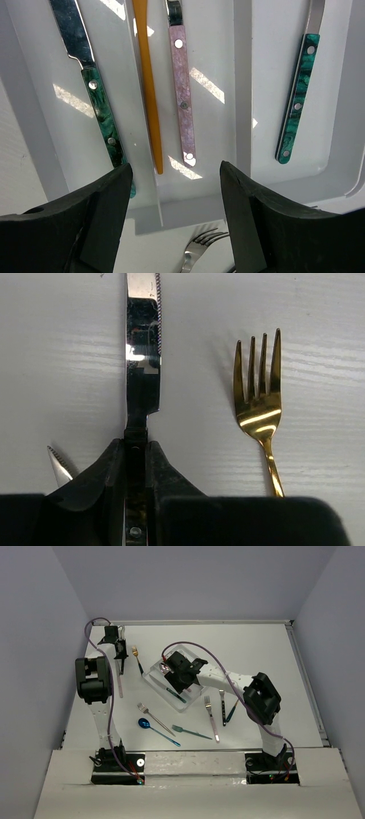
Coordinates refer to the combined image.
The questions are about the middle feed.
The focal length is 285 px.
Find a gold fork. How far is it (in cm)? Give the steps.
Pixel: (261, 402)
Edges: (236, 413), (281, 412)
Size in pixels = sqrt((281 - 236)^2 + (413 - 412)^2) = 45 px
Actual size ≈ 2.2 cm
Depth = focal length * actual size / size in pixels = 285 * 2.2 / 45 = 13.9 cm
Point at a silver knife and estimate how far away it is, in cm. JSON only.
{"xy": [143, 343], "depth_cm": 13.4}
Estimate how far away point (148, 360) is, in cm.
13.5
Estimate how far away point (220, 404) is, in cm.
14.5
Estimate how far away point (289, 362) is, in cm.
14.0
